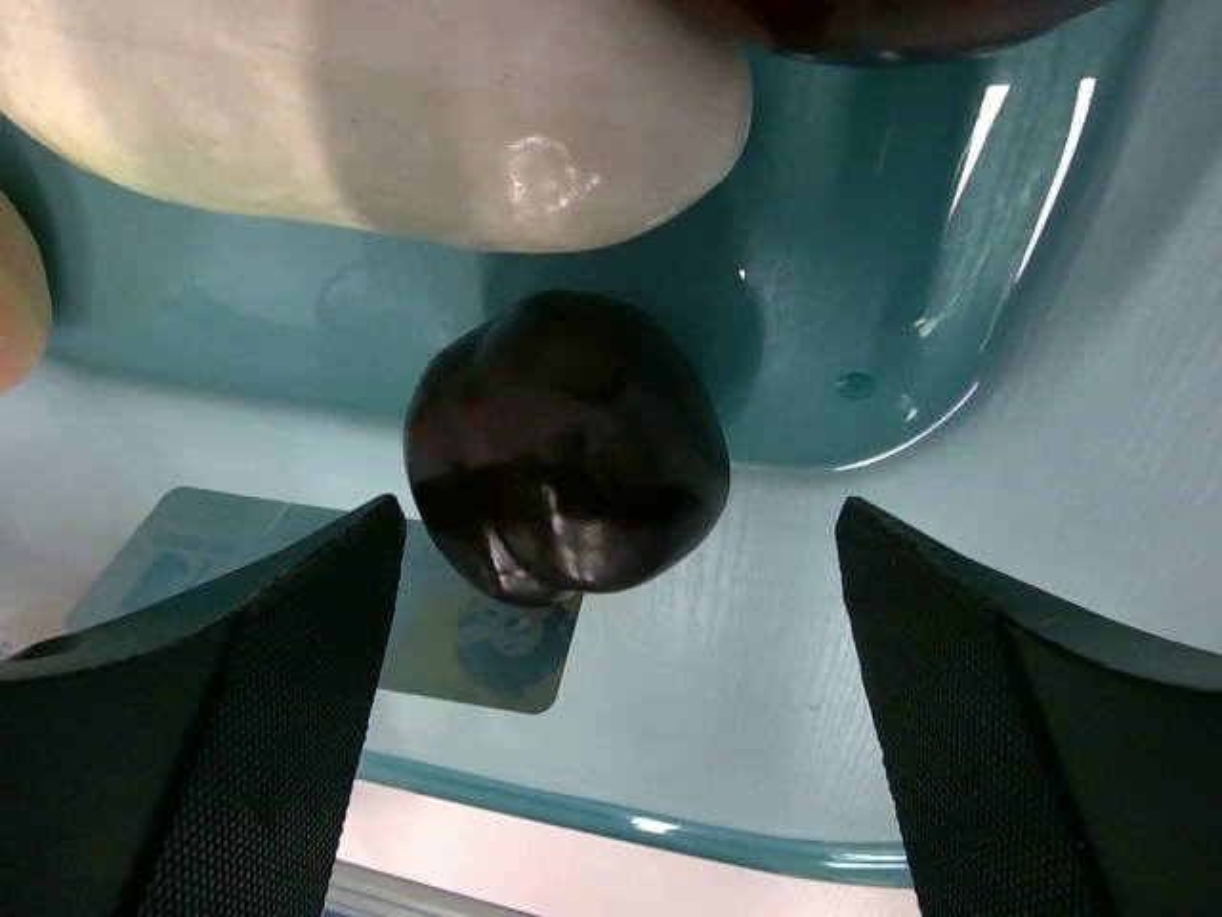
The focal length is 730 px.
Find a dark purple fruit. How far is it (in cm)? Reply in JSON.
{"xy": [566, 444], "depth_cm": 13.5}
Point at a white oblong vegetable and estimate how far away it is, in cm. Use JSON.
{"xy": [510, 125], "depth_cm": 11.2}
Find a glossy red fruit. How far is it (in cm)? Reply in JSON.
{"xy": [829, 29], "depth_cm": 9.3}
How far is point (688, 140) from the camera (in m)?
0.115
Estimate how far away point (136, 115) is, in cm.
11.8
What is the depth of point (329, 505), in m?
0.232
